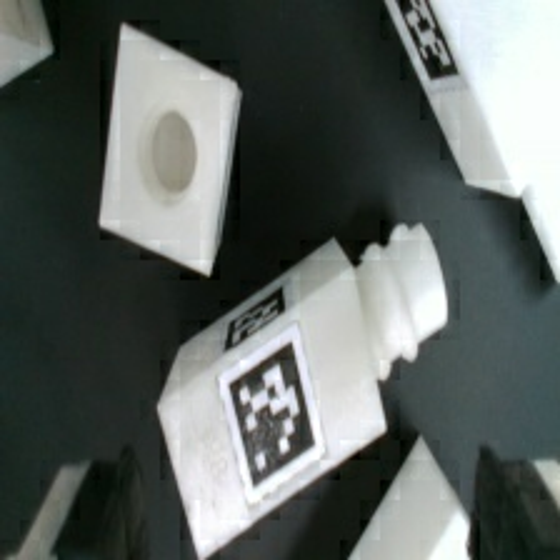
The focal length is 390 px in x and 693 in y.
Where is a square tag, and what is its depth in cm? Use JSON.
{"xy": [271, 408], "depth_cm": 11.6}
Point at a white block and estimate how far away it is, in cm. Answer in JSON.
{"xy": [173, 118], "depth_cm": 11.4}
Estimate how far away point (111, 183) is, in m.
0.105
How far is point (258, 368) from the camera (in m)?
0.115
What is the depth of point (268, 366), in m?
0.115
